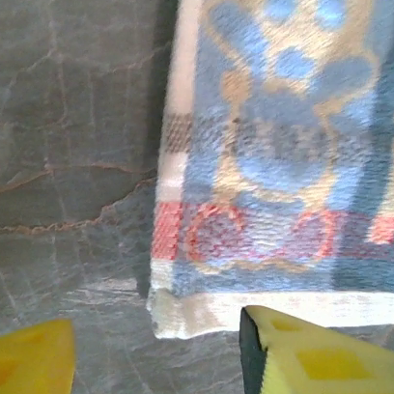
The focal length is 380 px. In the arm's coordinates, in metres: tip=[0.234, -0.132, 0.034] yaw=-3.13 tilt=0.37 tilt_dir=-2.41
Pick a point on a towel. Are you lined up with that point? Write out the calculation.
Towel: at (310, 148)
Going straight down, the gripper lands at: (133, 282)
Error right in the picture ≈ 0.053 m
Error up in the picture ≈ 0.040 m
Picture right, in the arm's axes = (cos(yaw), sin(yaw)) = (cos(-3.13), sin(-3.13)) = (-1.000, -0.012)
Picture up, in the arm's axes = (-sin(yaw), cos(yaw)) = (0.012, -1.000)
Move = error right · picture right + error up · picture up = 0.053 · (-1.000, -0.012) + 0.040 · (0.012, -1.000) = (-0.053, -0.041) m
New position = tip + move = (0.234, -0.132) + (-0.053, -0.041) = (0.181, -0.173) m
Distance to move = √((-0.053)² + (-0.041)²) = 0.067 m
Lined up (within 0.02 m)? 0.067 ≥ 0.02, so no
